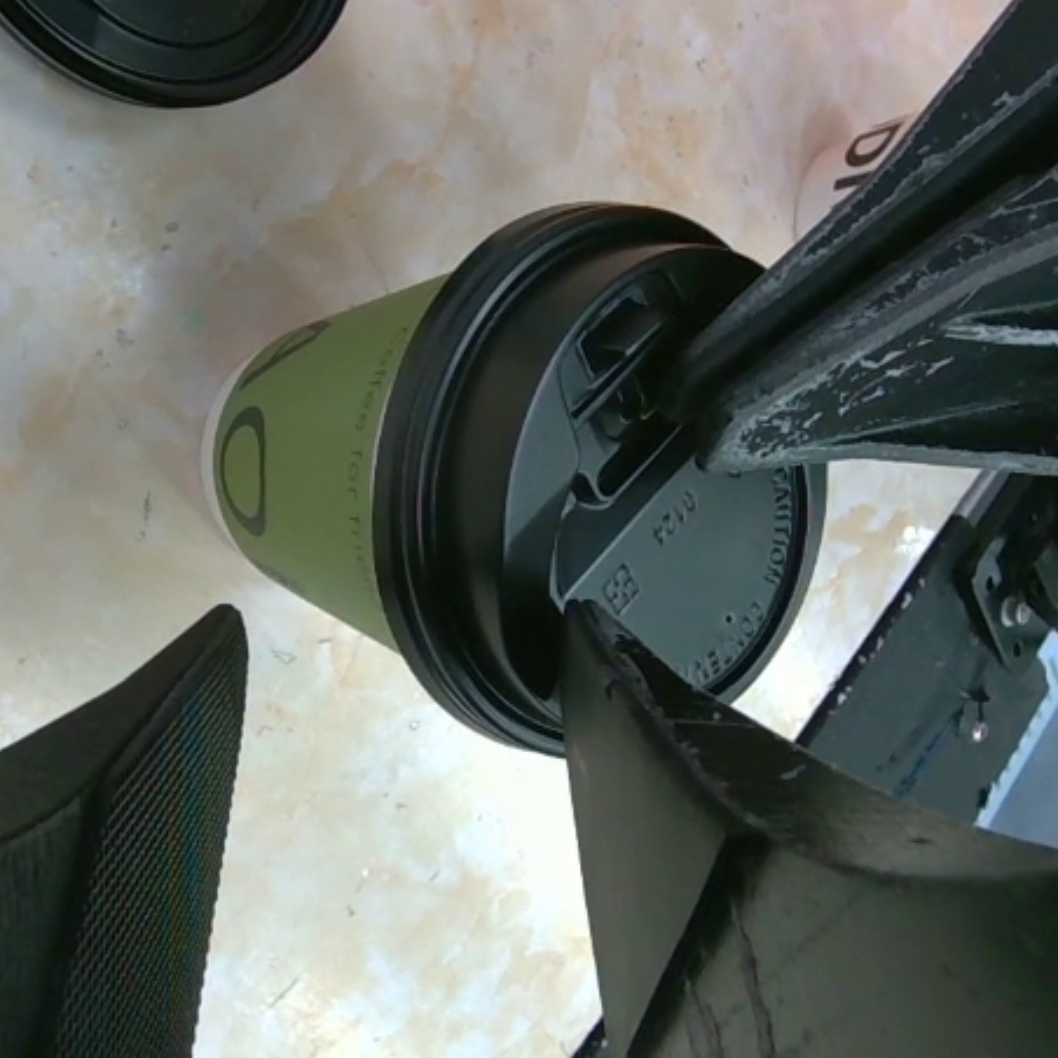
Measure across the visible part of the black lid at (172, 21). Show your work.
Real size ~ 7.2 cm
Edges: (1, 21), (335, 21)
Size in the image = 335 - 1 = 334 px
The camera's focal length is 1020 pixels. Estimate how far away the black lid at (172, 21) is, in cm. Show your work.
Distance = focal length * real size / size in the image = 1020 * 7.2 / 334 = 22.0 cm
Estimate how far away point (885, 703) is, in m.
0.40
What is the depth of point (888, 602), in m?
0.40
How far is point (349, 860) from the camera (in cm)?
27.4
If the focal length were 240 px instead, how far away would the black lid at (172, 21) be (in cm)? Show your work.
Distance = focal length * real size / size in the image = 240 * 7.2 / 334 = 5.2 cm
